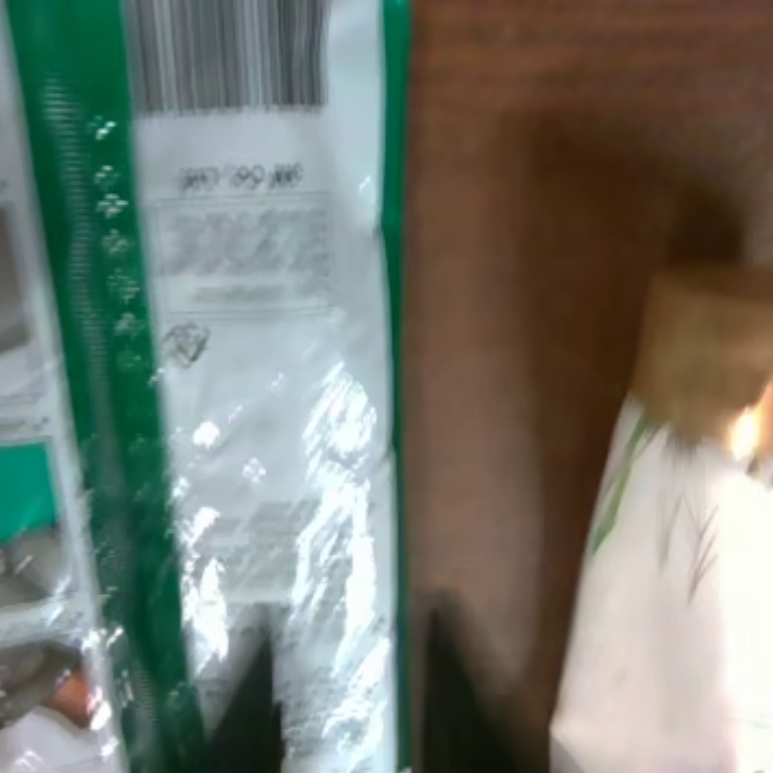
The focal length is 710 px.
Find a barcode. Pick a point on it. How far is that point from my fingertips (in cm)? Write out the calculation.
Where the fingertips would meet: pixel (332, 643), depth: about 9.5 cm
Barcode: pixel (227, 51), depth: about 13.4 cm
Forward = object depth - fingertip depth = 13.4 - 9.5 = 3.9 cm
Right of the fingertips: about -2.0 cm
Down from the fingertips: about -9.9 cm
Distance = sqrt(forward^2 + right^2 + down^2) = sqrt(3.9^2 + (-2.0)^2 + (-9.9)^2) = 10.8 cm
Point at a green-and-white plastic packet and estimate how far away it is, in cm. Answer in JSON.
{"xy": [57, 192], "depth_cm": 13.9}
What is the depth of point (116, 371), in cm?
15.2
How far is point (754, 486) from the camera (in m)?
0.136
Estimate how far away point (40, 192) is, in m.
0.140
